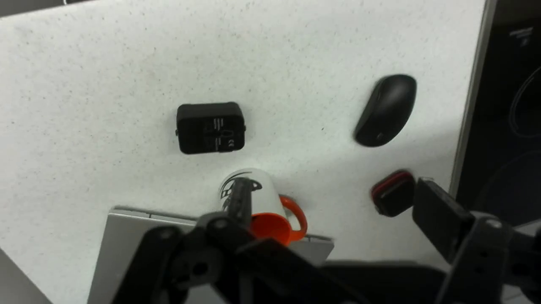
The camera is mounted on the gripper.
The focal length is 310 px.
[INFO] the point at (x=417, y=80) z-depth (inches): 16.9
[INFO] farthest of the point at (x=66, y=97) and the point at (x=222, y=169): point at (x=222, y=169)
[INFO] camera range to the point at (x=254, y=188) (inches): 15.6
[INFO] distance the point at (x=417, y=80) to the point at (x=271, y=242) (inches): 16.1
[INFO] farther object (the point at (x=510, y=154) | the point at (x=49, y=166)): point at (x=510, y=154)
